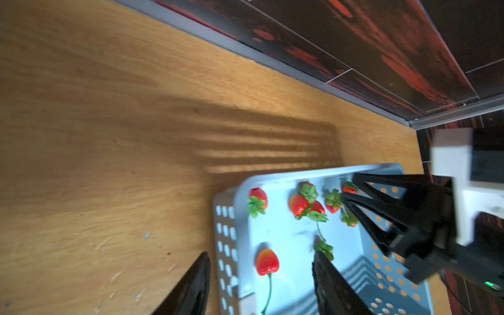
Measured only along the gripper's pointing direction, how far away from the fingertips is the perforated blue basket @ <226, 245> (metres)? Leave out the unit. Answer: 0.047
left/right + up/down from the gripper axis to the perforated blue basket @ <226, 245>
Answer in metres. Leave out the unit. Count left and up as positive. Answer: +0.027, -0.049
